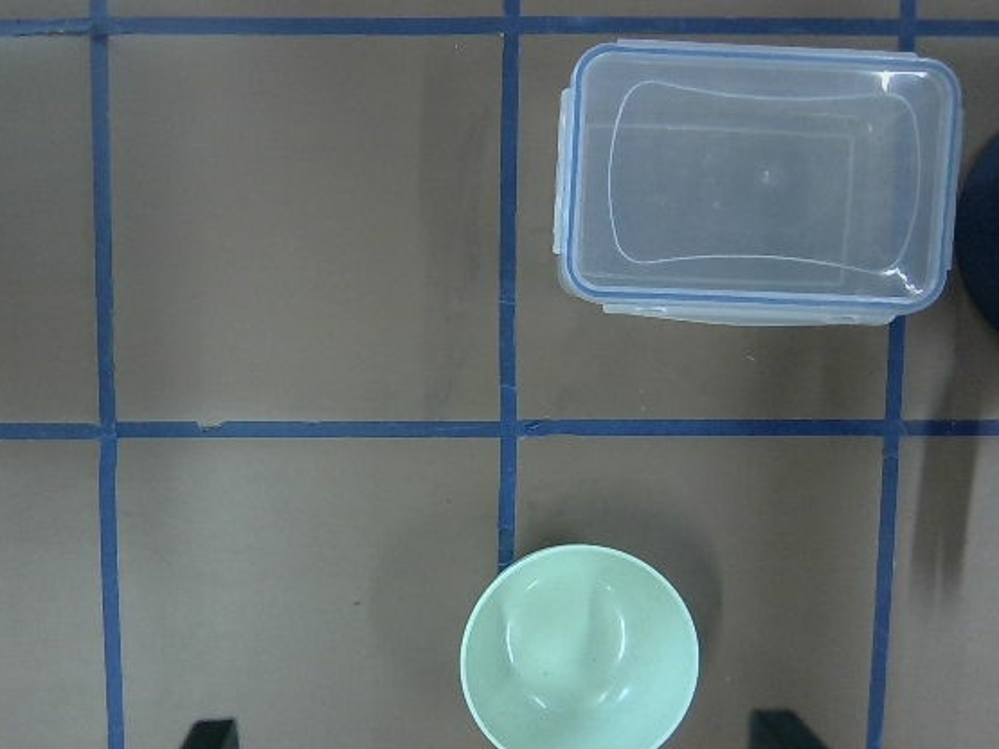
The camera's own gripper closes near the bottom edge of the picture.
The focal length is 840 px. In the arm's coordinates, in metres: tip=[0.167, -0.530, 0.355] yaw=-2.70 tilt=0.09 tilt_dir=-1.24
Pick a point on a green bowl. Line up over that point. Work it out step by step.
Green bowl: pixel (580, 647)
Where the gripper would land: (443, 511)
Offset right in the image ≈ 0.083 m
Offset up in the image ≈ -0.088 m
Image right, in the arm's axes = (cos(yaw), sin(yaw)) = (cos(-2.70), sin(-2.70)) = (-0.904, -0.427)
Image up, in the arm's axes = (-sin(yaw), cos(yaw)) = (0.427, -0.904)
Move = offset right × image right + offset up × image up = 0.083 × (-0.904, -0.427) + (-0.088) × (0.427, -0.904) = (-0.113, 0.044) m
Goal = tip + move = (0.167, -0.530) + (-0.113, 0.044) = (0.054, -0.486) m
Length of the move = √((-0.113)² + 0.044²) = 0.121 m
Lined up to begin with (within 0.02 m)? 0.121 ≥ 0.02, so no
